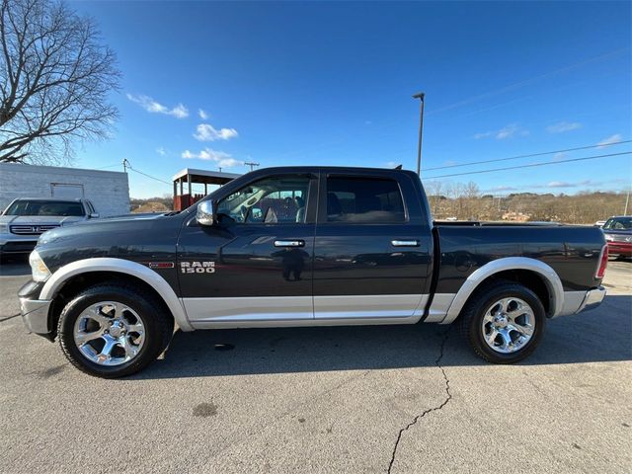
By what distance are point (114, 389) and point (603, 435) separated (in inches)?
149

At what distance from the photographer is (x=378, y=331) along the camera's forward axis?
3756 millimetres

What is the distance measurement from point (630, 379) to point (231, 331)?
413 centimetres

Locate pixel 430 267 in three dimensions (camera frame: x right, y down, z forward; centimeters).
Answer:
(110, 29, 287)

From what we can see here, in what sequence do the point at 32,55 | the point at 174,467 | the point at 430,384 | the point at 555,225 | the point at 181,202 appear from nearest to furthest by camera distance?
the point at 174,467
the point at 430,384
the point at 555,225
the point at 181,202
the point at 32,55

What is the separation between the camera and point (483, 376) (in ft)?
9.25

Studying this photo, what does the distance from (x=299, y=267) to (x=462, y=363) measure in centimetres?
196

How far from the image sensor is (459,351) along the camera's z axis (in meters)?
3.31

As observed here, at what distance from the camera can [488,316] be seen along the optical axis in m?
3.03

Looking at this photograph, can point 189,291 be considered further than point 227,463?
Yes

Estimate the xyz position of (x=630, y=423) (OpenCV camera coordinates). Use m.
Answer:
(2.34, 1.39, 2.21)

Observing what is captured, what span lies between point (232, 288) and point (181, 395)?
37.4 inches

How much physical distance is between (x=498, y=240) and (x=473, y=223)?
4.21 ft

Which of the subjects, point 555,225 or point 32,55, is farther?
point 32,55

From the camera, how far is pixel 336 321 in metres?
2.92

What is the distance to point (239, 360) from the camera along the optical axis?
302 cm

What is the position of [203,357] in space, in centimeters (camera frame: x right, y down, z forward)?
(-116, 125, 307)

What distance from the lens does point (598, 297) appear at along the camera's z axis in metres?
3.07

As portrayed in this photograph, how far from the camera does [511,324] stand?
306 cm

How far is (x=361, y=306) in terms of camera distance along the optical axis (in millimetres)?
2910

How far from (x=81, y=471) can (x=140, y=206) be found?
5351cm

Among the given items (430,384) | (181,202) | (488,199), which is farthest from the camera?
(488,199)

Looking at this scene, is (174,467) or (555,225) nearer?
(174,467)
